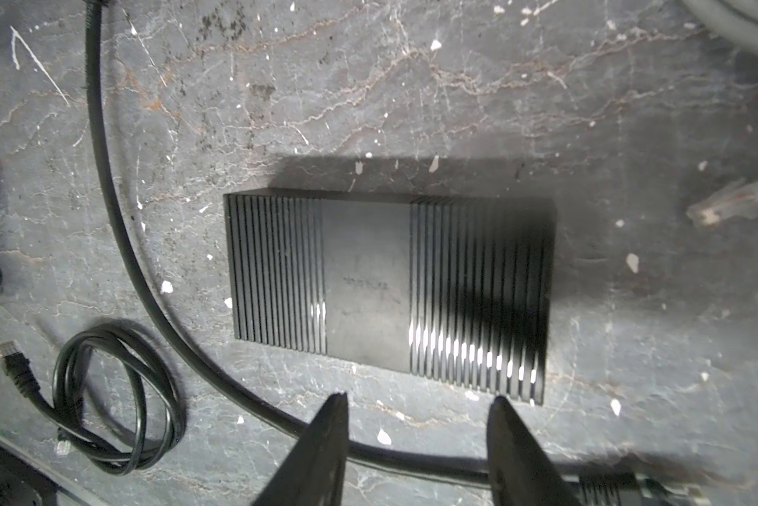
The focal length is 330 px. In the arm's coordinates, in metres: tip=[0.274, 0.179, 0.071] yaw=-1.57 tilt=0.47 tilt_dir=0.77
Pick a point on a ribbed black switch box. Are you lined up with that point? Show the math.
Ribbed black switch box: at (406, 284)
Going straight down, the gripper lands at: (445, 348)
Gap right in the picture ≈ -0.015 m
Gap up in the picture ≈ 0.023 m
Picture right, in the arm's axes = (cos(yaw), sin(yaw)) = (cos(-1.57), sin(-1.57)) = (0.001, -1.000)
Picture up, in the arm's axes = (-sin(yaw), cos(yaw)) = (1.000, 0.001)
Move = gap right × picture right + gap up × picture up = -0.015 × (0.001, -1.000) + 0.023 × (1.000, 0.001) = (0.023, 0.015) m
Target = tip + move = (0.274, 0.179) + (0.023, 0.015) = (0.297, 0.194) m
Distance to move = √(0.023² + 0.015²) = 0.027 m
Lined up (within 0.02 m)? 0.027 ≥ 0.02, so no
